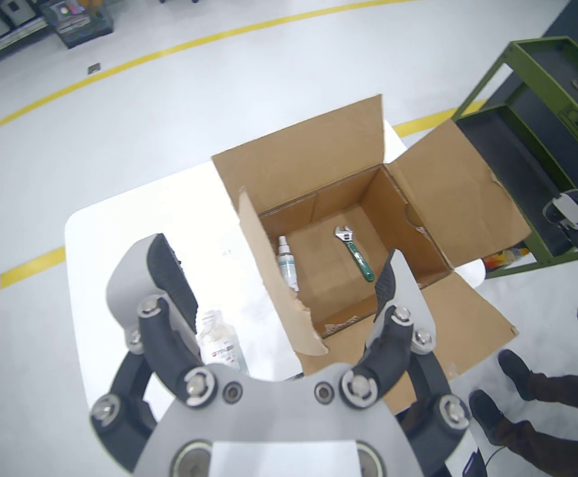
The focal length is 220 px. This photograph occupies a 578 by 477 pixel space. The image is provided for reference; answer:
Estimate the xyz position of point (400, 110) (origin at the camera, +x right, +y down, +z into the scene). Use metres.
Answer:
(0.858, -0.931, 1.502)

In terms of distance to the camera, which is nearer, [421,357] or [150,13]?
[421,357]

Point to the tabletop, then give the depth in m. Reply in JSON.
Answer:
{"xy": [134, 213], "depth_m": 0.574}

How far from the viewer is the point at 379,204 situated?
0.483m

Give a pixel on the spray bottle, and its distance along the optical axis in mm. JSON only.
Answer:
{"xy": [285, 263], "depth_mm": 486}

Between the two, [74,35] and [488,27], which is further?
[488,27]

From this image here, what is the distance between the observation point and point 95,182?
1.308 metres

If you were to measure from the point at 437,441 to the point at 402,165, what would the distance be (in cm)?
44.0

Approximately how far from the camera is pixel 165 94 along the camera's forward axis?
1532mm

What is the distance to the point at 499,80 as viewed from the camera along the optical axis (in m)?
1.832

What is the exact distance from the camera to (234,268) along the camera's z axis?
1.729 feet

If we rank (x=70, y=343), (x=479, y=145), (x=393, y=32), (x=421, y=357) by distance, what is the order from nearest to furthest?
(x=421, y=357) → (x=479, y=145) → (x=70, y=343) → (x=393, y=32)

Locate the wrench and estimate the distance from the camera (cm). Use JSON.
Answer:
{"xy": [354, 254], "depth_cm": 52.1}

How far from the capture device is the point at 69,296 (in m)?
1.087

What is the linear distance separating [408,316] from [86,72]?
268.0cm

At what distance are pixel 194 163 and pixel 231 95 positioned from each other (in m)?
0.619

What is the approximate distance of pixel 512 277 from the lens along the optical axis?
1.115 meters

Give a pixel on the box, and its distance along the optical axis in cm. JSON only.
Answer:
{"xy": [388, 203], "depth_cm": 45.3}

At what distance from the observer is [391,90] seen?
1566mm

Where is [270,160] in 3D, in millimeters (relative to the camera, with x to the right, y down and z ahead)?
(-18, -132, 357)

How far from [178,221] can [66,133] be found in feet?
5.548
